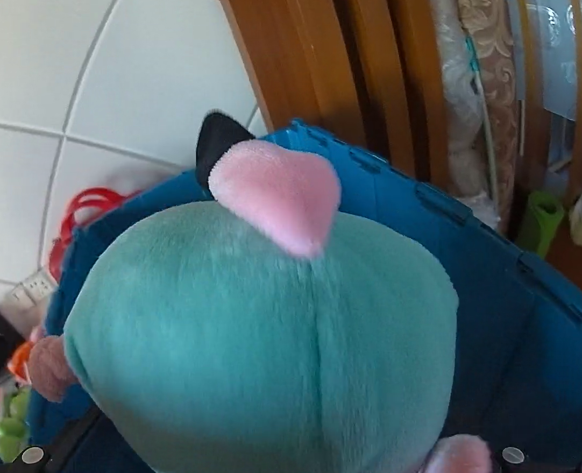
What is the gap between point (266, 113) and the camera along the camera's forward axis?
0.686 meters

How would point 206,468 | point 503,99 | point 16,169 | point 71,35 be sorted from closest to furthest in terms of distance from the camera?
point 206,468 < point 71,35 < point 16,169 < point 503,99

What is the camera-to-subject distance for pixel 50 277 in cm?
71.4

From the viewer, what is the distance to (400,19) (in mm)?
606

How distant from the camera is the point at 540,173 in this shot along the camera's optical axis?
101.8cm

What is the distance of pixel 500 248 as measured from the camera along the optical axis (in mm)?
197

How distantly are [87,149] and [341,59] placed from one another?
58.5 cm

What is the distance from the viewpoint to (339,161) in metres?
0.398

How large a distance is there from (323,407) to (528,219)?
122.7cm

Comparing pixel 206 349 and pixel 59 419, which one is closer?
pixel 206 349

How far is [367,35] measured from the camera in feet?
1.952

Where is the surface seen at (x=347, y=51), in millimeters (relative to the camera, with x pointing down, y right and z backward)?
(-404, 125, -634)

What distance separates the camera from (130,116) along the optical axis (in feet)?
2.120

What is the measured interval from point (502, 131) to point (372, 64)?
0.517 m

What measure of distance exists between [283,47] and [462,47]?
521mm

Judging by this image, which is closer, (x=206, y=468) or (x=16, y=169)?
(x=206, y=468)

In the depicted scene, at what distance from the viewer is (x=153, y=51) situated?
23.45 inches

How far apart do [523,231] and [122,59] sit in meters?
1.320

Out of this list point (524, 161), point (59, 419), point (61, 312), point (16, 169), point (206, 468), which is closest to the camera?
point (206, 468)

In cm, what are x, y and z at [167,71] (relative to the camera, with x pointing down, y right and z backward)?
(-37.2, -26.2, -63.2)

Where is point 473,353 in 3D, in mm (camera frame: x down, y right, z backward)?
(94, 159, -241)

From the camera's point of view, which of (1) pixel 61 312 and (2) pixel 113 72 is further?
(2) pixel 113 72

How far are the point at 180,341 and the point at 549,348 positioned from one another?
0.220 m
